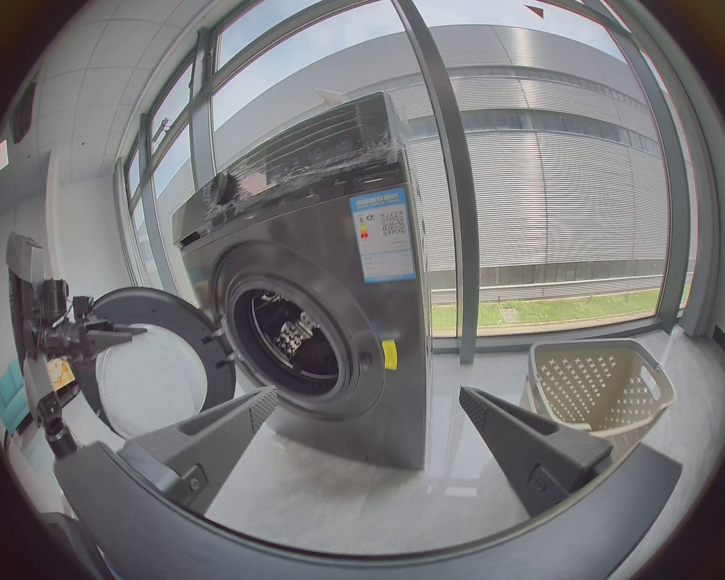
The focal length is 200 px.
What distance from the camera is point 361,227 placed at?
23.5 cm

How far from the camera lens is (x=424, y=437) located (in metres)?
0.351

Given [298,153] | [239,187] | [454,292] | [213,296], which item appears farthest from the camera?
[454,292]

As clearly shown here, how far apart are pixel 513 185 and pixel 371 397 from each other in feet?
2.853

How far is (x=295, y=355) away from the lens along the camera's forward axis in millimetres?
542

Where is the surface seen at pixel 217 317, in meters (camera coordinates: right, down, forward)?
(-0.380, 0.074, 0.437)

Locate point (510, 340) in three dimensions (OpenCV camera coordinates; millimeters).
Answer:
(734, 253, 822)

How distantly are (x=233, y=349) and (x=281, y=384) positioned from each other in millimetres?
160

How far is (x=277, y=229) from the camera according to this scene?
273 mm

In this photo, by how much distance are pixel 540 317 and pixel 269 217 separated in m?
1.182

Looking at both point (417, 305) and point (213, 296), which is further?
point (213, 296)

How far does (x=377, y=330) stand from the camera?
0.285 metres

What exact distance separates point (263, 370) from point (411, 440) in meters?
0.408

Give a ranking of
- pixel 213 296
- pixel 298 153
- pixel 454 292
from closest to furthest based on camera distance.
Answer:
pixel 298 153 < pixel 213 296 < pixel 454 292

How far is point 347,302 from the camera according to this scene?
0.286 m

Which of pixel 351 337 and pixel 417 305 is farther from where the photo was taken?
pixel 351 337

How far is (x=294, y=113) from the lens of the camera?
789 mm

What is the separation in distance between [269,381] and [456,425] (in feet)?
2.060

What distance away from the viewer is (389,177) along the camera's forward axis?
0.666ft

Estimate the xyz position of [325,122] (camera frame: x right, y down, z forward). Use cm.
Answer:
(-4.8, -21.1, 19.9)

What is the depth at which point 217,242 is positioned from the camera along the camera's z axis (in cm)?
32.8

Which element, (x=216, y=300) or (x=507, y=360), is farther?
(x=507, y=360)

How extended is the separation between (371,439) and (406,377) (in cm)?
25.8
